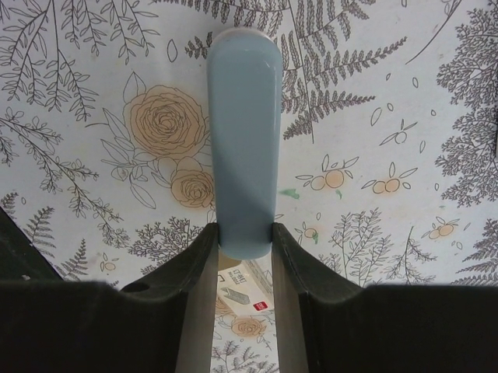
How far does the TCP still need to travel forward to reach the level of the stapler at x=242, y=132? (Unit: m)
~0.013 metres.
